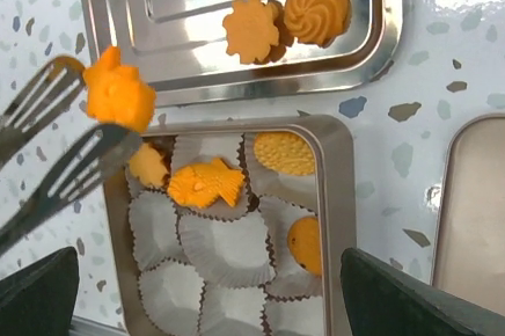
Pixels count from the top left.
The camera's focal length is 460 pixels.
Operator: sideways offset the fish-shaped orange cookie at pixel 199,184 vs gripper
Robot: 0.4 in left.
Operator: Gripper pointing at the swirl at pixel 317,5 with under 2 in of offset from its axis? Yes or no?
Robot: No.
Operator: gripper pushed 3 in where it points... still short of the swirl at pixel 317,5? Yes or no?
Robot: Yes.
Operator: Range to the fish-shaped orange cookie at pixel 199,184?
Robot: Approximately 13.7 in.
